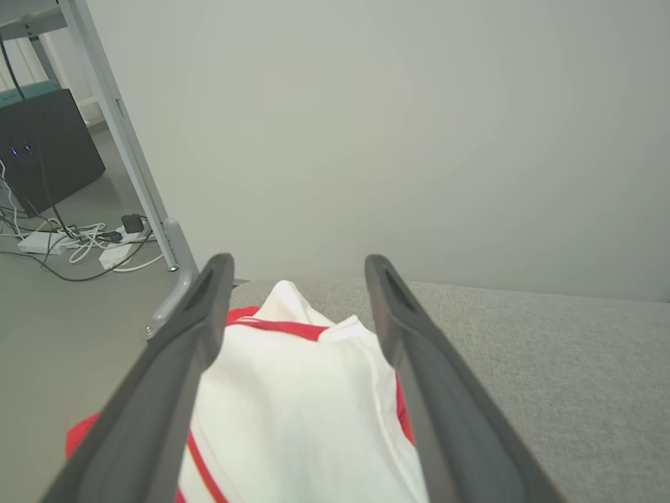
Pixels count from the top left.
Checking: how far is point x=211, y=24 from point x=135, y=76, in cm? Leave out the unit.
19.5
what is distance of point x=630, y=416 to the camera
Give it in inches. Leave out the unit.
8.5
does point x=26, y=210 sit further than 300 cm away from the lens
No
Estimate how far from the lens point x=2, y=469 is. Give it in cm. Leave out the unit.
58.7
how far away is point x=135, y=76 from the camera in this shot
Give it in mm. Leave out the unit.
578
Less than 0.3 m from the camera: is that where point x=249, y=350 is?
Yes
